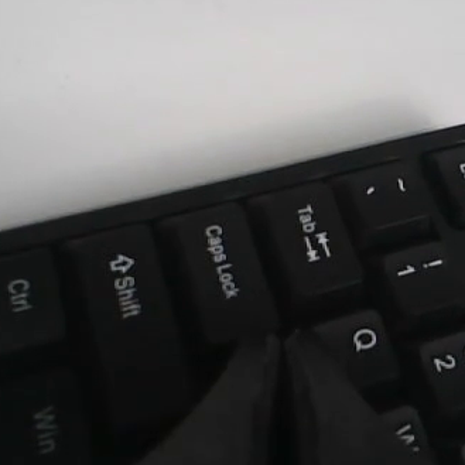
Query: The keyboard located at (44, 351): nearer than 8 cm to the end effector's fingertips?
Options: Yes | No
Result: Yes
